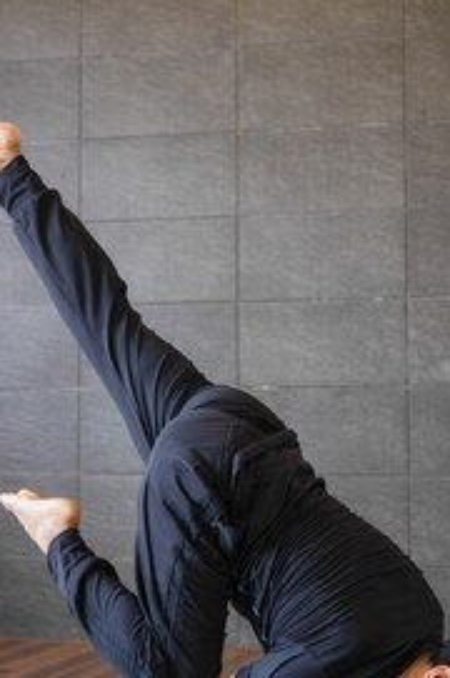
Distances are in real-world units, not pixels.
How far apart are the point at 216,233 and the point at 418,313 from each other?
0.80 metres

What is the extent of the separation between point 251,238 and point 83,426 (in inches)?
36.8

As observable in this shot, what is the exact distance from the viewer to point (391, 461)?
5.35 m

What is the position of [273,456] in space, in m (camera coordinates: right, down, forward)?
(0.09, 0.21, 2.79)

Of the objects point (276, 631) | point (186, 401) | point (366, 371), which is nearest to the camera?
point (276, 631)

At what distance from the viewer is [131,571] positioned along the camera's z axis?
5675mm

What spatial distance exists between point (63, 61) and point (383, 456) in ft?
6.28

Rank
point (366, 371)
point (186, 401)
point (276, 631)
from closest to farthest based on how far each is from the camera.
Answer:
point (276, 631) < point (186, 401) < point (366, 371)

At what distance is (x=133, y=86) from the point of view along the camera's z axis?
18.8 feet

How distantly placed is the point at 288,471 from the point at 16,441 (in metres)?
3.14

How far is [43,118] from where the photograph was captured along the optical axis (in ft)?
19.1

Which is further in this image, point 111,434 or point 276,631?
point 111,434

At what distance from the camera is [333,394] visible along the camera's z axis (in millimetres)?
5422

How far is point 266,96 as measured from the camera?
556cm

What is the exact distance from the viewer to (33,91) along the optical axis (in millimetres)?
5840

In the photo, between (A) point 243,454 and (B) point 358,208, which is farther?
(B) point 358,208

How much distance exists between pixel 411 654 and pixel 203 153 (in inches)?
131

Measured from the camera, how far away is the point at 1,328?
5823 mm

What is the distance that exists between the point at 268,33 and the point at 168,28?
39 centimetres

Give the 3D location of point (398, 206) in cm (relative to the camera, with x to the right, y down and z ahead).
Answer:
(61, -46, 538)

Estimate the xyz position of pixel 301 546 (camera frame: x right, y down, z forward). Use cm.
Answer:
(13, 36, 269)

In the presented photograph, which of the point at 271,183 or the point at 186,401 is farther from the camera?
the point at 271,183

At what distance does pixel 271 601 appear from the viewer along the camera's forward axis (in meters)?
2.68
